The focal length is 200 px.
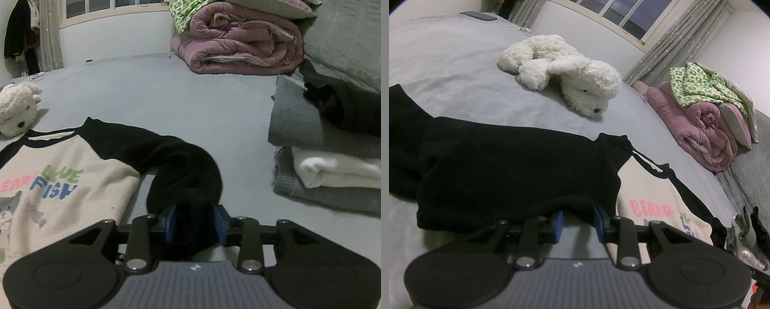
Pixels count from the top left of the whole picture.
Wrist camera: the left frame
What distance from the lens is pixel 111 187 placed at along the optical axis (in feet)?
0.686

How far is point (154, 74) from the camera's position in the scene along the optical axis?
67.8 cm

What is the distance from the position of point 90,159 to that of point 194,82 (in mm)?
429

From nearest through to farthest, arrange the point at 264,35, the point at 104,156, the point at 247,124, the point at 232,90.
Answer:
the point at 104,156, the point at 247,124, the point at 232,90, the point at 264,35

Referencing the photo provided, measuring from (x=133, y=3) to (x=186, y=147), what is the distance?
2.510 meters

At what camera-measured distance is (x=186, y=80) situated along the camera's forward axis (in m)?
0.602

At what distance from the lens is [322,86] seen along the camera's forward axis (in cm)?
15.7

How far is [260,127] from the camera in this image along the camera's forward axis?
357mm

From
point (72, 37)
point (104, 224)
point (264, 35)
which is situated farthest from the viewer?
point (72, 37)

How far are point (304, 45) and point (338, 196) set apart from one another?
0.787 metres

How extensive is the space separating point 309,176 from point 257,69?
0.649 meters

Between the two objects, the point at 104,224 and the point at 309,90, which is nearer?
the point at 104,224

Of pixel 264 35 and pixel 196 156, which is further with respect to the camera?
pixel 264 35

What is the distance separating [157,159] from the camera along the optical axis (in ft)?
0.796

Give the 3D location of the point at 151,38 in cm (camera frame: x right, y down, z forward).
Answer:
(-45.8, -135.8, 196.9)

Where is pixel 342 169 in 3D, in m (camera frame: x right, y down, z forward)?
(0.167, 0.015, 0.167)

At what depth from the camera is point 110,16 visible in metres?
1.751

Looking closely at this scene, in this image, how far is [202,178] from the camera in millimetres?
199

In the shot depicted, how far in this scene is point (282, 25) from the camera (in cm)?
62.5

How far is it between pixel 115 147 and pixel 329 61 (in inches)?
30.67

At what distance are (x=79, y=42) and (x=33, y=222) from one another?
2.512m

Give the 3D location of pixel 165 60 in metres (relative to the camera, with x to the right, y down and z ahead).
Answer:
(-0.134, -0.498, 0.942)
